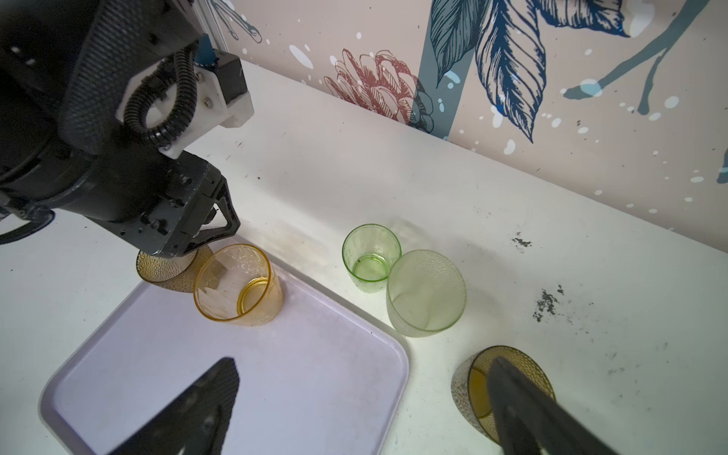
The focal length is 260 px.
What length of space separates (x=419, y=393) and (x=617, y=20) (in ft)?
1.58

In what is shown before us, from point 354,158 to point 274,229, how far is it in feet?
0.64

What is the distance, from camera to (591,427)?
11.53 inches

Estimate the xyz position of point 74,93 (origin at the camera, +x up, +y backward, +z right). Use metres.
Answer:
(0.047, -0.098, -0.111)

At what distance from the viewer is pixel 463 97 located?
1.508ft

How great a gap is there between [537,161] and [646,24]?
0.20 meters

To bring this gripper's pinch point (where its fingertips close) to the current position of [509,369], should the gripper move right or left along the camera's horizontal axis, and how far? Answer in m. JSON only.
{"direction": "right", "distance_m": 0.049}

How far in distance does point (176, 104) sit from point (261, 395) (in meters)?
0.31

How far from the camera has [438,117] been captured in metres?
0.51

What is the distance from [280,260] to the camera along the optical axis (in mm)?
395

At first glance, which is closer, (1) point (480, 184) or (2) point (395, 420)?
(2) point (395, 420)

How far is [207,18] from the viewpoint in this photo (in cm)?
62.1

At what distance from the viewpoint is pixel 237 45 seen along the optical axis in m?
0.65

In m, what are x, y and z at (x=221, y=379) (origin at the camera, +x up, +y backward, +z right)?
(-0.048, -0.085, -0.047)

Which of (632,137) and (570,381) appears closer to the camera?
(570,381)

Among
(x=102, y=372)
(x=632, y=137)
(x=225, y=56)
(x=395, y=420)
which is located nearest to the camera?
(x=225, y=56)

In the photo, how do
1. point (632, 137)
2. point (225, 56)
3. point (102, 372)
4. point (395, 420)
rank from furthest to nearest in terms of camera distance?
point (632, 137) > point (102, 372) > point (395, 420) > point (225, 56)

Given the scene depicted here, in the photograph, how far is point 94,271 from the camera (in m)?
0.39

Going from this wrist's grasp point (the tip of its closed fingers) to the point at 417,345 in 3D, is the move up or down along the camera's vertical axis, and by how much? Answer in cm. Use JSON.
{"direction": "down", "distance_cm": 9.9}

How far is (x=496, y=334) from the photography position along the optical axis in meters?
0.34

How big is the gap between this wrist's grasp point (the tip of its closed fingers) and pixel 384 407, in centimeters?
25.9

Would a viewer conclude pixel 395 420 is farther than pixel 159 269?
No

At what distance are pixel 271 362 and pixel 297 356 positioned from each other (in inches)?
1.28

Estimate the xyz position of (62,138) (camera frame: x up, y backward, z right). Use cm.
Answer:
(3.5, -11.1, -13.1)

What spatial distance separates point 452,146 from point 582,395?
398mm

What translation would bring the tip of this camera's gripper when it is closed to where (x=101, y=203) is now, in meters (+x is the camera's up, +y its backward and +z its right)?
(0.061, -0.048, -0.145)

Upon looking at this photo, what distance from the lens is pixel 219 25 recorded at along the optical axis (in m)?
0.63
